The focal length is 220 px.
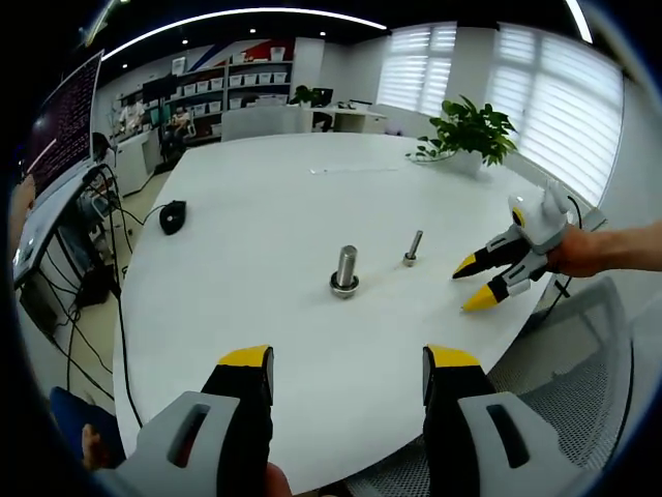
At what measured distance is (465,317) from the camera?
266mm

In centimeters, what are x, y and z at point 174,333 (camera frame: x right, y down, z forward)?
(-19.8, 9.5, 19.1)

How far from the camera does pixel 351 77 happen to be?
10.946 ft

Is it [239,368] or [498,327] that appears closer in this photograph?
[239,368]

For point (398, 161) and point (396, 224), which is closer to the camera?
point (396, 224)

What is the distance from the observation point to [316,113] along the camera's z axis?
87.03 inches

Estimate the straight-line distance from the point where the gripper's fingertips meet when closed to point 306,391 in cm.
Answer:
10.5

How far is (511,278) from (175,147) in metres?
3.189

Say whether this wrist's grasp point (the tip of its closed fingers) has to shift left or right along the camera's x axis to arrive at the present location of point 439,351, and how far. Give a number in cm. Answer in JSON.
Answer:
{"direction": "right", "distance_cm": 4.5}

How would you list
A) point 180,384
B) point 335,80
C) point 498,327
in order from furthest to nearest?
point 335,80 > point 498,327 > point 180,384

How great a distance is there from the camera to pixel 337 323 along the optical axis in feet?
0.801

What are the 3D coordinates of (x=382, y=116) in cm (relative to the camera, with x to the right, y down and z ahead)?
(51.6, -172.1, 233.4)

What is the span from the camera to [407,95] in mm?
2691

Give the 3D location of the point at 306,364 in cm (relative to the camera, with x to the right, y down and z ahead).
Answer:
(-3.5, 11.4, 20.1)

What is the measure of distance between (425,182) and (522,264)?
497 millimetres

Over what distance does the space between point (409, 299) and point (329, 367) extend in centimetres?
14.1

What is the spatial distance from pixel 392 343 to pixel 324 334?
0.078m

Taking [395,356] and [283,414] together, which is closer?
[283,414]

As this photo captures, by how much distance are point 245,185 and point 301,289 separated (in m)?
0.345

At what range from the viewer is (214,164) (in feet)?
1.936

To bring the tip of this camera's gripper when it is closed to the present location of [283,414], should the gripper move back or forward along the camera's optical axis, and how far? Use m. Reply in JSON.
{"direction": "forward", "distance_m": 0.042}

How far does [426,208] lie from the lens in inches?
19.48

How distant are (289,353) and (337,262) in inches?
6.02

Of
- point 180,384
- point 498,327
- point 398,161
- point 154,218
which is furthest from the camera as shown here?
point 398,161

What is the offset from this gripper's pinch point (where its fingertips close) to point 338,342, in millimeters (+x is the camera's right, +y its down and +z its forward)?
(-6, 38, 111)

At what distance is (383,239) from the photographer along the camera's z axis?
0.376 metres

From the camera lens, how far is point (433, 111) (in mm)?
2428
